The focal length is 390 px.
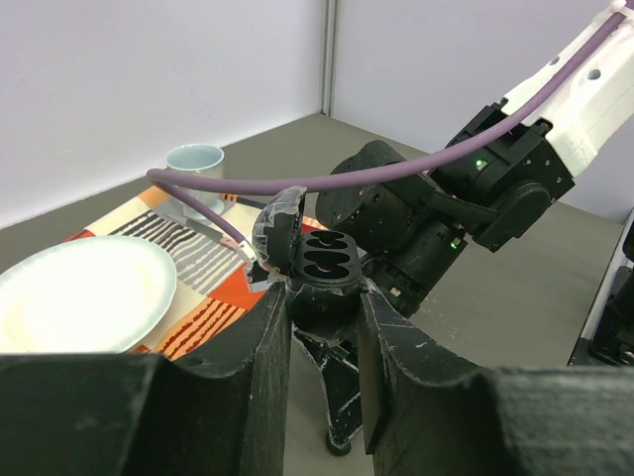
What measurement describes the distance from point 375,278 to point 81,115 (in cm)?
57.7

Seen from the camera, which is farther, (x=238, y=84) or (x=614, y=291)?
(x=238, y=84)

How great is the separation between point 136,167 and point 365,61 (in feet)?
1.873

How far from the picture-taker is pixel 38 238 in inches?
21.90

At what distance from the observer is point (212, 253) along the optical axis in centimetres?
54.3

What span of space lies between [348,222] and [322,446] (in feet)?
0.727

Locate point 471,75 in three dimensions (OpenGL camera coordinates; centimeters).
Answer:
(30.2, 33.0, -77.8)

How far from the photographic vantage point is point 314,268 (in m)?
0.126

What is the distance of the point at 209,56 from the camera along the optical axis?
2.425 ft

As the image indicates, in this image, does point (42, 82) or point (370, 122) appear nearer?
point (42, 82)

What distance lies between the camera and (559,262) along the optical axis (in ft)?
1.872

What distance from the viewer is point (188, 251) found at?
1.781 ft

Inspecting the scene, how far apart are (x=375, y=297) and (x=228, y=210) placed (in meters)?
0.530

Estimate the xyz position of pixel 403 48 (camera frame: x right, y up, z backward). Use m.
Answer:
(0.179, 0.418, -0.845)

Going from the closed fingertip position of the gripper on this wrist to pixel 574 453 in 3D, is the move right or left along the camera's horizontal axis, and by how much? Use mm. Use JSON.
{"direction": "right", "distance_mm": 18}

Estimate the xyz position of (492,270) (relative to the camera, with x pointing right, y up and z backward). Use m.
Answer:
(0.243, -0.045, -0.548)

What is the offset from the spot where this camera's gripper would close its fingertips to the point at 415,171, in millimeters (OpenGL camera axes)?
(48, 55, -55)

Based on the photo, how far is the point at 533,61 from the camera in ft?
2.290

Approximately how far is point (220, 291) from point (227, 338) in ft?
1.350

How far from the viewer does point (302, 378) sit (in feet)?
1.313

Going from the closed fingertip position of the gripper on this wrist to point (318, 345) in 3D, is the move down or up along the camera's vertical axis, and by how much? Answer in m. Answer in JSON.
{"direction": "down", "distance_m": 0.065}

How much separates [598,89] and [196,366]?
0.286 metres

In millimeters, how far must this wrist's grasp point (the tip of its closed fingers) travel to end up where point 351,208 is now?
107

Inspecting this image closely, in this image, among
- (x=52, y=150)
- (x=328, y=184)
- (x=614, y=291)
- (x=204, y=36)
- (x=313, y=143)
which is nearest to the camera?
(x=328, y=184)

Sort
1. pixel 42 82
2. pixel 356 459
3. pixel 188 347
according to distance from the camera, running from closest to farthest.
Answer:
pixel 356 459, pixel 188 347, pixel 42 82

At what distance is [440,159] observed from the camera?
21.2 centimetres

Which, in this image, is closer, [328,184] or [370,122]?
[328,184]
